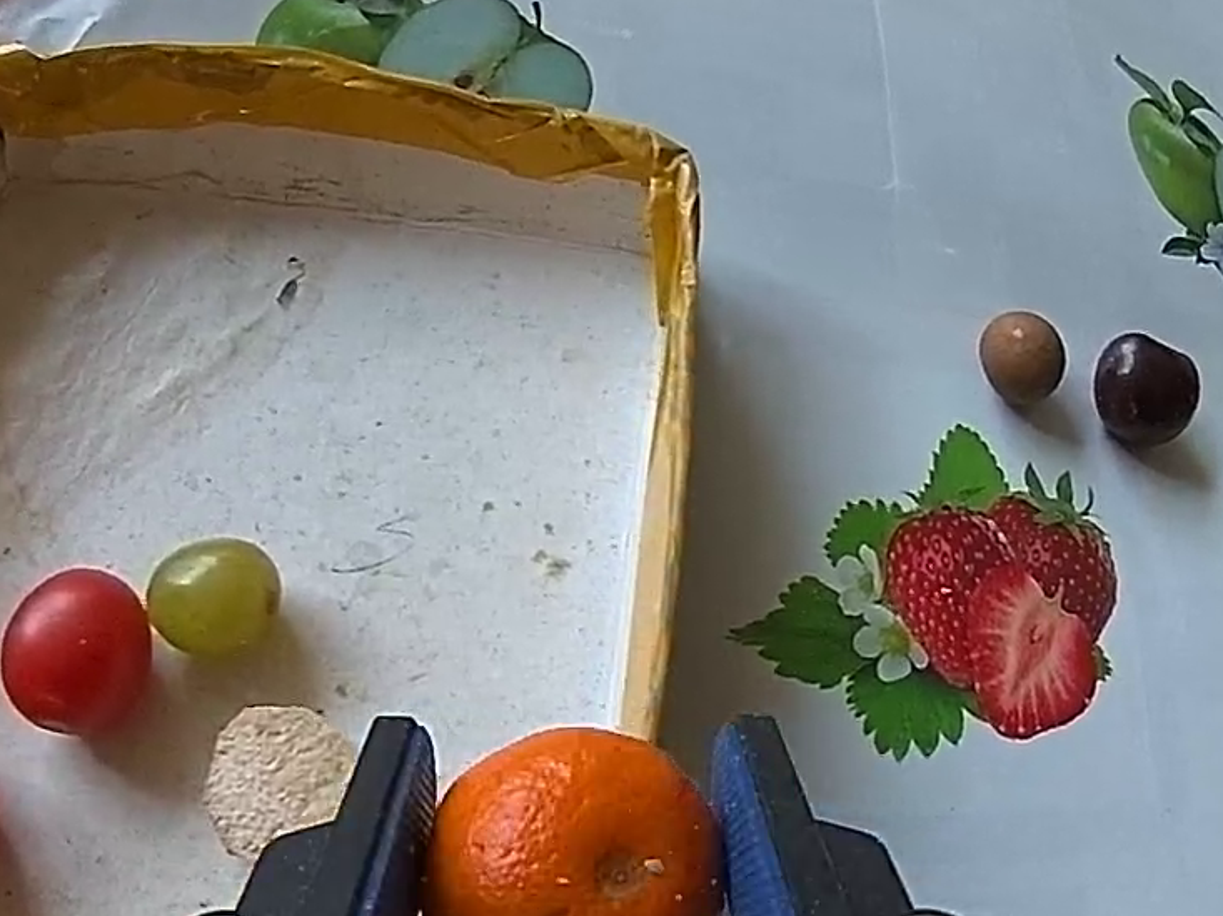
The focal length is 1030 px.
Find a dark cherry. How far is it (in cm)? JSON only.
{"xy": [1143, 386], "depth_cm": 22.4}
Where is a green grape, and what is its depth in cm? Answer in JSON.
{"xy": [217, 588], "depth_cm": 18.5}
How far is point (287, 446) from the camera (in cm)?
22.0
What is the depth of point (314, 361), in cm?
23.0
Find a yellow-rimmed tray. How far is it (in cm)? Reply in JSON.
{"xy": [124, 302], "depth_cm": 23.1}
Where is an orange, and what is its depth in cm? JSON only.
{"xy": [569, 890], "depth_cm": 9.9}
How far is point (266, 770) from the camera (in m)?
0.175
